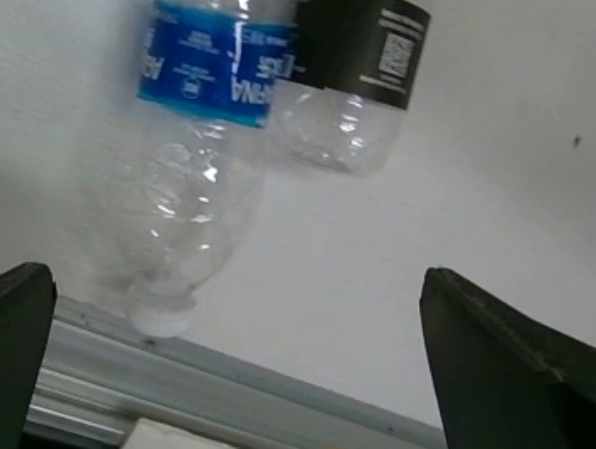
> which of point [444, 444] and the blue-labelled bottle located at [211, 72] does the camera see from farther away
point [444, 444]
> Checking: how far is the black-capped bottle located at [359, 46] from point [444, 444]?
~297 mm
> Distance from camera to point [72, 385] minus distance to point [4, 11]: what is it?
~82 mm
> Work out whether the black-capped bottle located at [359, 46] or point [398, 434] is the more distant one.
point [398, 434]
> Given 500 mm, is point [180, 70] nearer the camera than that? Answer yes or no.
yes
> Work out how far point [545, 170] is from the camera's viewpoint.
~400 mm
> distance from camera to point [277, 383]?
~396 mm
